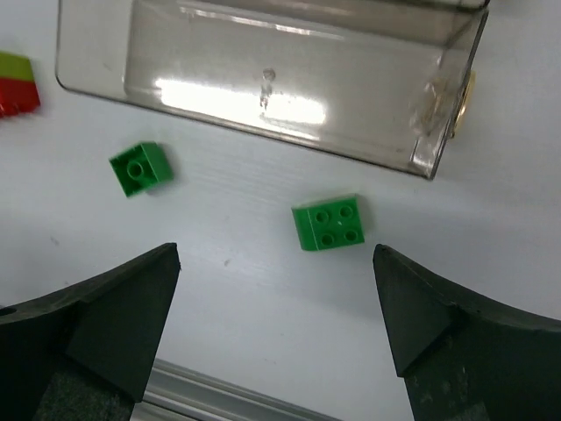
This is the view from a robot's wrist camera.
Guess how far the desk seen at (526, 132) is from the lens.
Around 8.4 inches.
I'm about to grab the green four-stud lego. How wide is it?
Around 1.2 inches across.
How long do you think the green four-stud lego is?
About 1.7 inches, I think.
